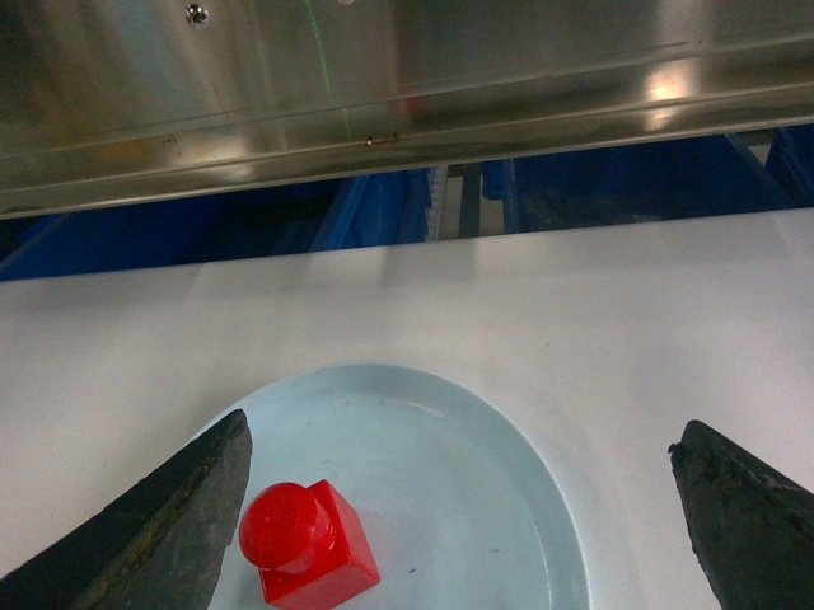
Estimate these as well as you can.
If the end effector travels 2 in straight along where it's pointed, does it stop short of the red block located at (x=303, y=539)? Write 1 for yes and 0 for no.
0
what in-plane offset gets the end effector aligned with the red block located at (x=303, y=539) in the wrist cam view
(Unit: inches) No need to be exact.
For the TCP to aim directly at the red block located at (x=303, y=539), the required in-plane correction is 2 in to the left and 3 in down.
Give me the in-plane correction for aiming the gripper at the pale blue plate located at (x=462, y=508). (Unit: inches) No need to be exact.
To center the pale blue plate located at (x=462, y=508) on the tool axis, the gripper moves 0 in to the right and 4 in down.
